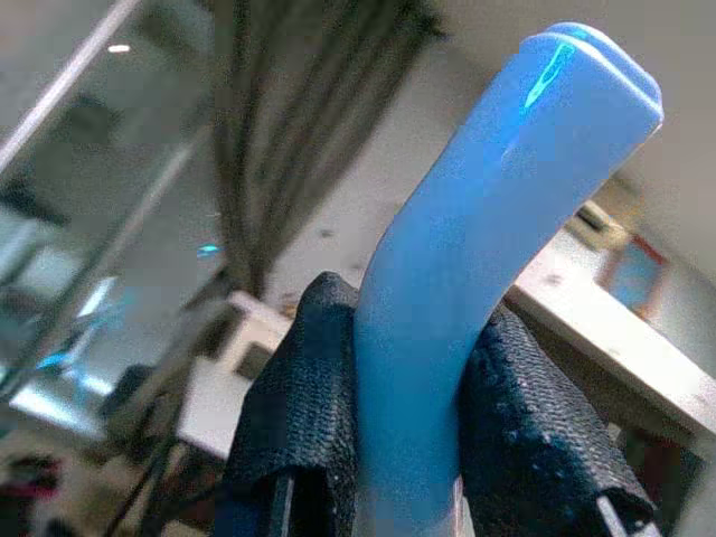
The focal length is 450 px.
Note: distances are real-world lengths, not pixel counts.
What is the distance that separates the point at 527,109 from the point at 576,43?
0.01 metres

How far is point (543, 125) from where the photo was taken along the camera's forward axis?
6.5 cm

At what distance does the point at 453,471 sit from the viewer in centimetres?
7.8

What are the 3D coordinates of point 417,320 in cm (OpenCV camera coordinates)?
(0.9, 0.8, 7.0)

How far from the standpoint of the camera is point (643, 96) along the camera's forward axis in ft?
0.21

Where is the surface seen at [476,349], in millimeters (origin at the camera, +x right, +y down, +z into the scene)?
(19, 13, 72)

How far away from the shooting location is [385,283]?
7.3 centimetres

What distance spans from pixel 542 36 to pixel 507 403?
2.15 inches

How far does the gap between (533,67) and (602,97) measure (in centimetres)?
1.1

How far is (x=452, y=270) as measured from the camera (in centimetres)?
6.8

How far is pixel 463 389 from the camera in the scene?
0.07m

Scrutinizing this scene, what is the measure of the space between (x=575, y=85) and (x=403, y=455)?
0.206 feet

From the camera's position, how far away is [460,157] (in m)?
0.07

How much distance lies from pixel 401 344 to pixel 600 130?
0.04m

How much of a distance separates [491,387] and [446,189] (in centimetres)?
3.0

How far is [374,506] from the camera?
78 millimetres

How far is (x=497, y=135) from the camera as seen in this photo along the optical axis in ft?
0.22

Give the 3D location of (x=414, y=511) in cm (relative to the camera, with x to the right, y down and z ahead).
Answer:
(1.0, 4.3, 7.8)
